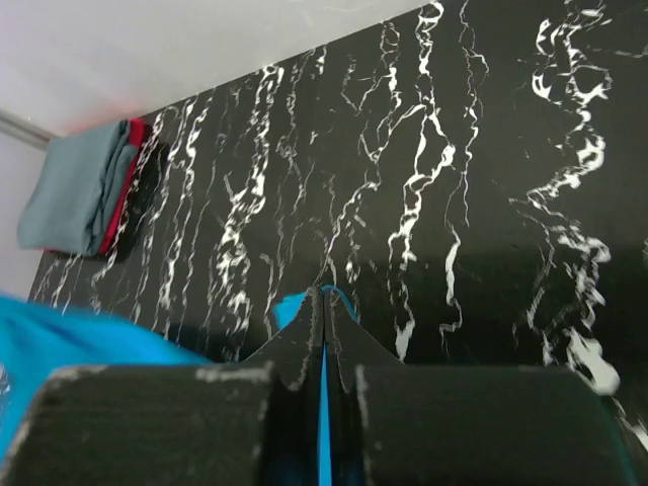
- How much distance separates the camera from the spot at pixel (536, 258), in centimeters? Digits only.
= 28
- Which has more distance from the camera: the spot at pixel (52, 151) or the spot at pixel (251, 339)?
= spot at pixel (52, 151)
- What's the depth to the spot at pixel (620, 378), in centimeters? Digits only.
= 24
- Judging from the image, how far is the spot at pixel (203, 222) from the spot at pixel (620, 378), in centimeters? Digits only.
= 44
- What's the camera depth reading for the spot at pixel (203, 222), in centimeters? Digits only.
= 50
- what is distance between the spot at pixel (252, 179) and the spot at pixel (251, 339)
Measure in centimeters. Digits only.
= 19
